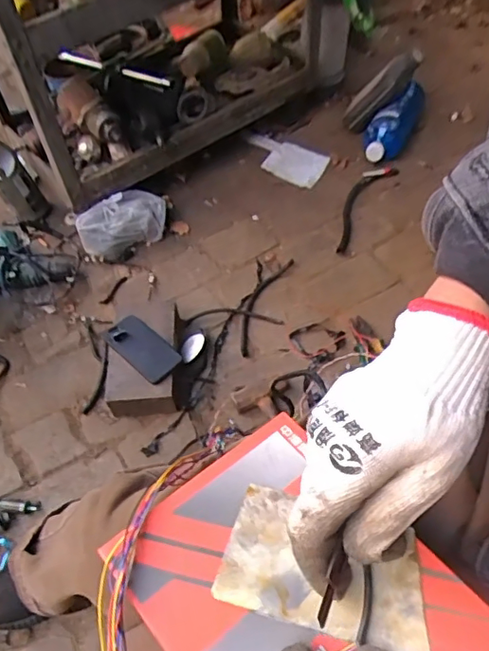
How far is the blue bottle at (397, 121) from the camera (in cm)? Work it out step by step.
Edge pixels: (423, 89), (367, 161)
Real span ≈ 21.8 cm
Span in the image = sqrt((423 - 367)^2 + (161 - 89)^2) = 91 px
Focal length ≈ 540 px
Depth = focal length * real span / span in the image = 540 * 21.8 / 91 = 129.4 cm
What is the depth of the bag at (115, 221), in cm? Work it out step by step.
Edge pixels: (80, 243), (166, 203)
Real span ≈ 20.1 cm
Span in the image = sqrt((166 - 80)^2 + (243 - 203)^2) = 95 px
Depth = focal length * real span / span in the image = 540 * 20.1 / 95 = 114.3 cm
